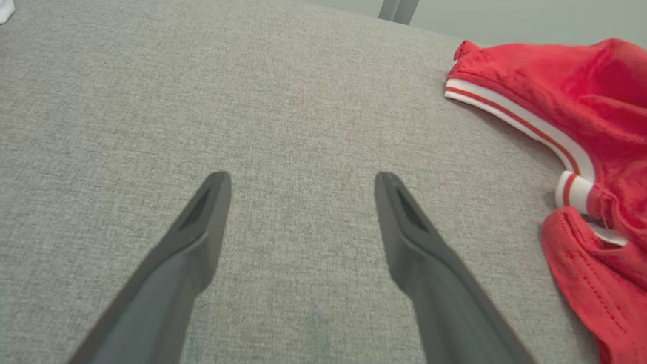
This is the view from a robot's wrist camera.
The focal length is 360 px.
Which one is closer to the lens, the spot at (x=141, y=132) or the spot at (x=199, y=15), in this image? In the comparison between the spot at (x=141, y=132) and the spot at (x=199, y=15), the closer to the camera is the spot at (x=141, y=132).
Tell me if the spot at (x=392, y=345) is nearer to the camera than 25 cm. yes
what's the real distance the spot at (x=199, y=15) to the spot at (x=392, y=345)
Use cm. The spot at (x=199, y=15) and the spot at (x=392, y=345) sit about 28.1 cm from each other.
